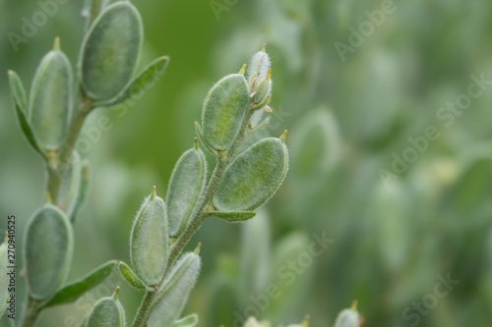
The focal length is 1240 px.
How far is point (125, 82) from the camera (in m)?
0.165
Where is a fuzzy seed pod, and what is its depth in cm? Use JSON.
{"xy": [51, 99], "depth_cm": 16.4}
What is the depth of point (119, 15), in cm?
16.0
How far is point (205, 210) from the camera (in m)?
0.145
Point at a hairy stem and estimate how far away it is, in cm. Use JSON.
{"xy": [193, 220], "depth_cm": 14.6}
